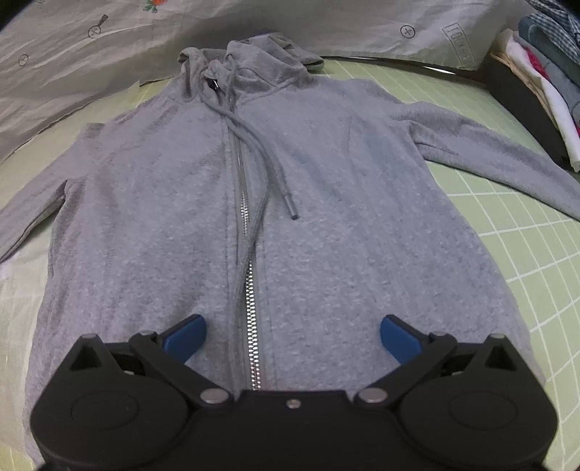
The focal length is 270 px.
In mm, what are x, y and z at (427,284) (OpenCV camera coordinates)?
(81, 22, 153)

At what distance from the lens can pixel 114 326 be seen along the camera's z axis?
130 mm

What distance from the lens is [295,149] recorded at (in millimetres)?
217

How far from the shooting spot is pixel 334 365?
12.7 cm

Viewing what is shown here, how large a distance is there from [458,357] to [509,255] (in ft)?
0.564

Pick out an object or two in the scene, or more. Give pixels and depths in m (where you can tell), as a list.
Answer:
- green grid mat [515,225]: 0.200 m
- pale printed sheet [91,44]
- grey zip hoodie [308,188]: 0.197 m
- zipper [252,326]: 0.138 m

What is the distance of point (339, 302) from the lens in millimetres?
147

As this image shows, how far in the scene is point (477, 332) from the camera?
130 mm

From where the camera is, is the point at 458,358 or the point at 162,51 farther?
the point at 162,51

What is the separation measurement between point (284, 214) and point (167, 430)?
157mm

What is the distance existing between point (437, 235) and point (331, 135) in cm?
13.0

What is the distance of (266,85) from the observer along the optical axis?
0.923ft

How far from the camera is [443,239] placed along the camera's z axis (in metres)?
0.169

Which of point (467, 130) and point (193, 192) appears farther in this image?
point (467, 130)

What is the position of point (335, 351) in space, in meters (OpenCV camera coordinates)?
(0.020, 0.052, 0.131)

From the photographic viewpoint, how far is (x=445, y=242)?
0.167 meters

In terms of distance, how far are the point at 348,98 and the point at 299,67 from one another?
80 millimetres
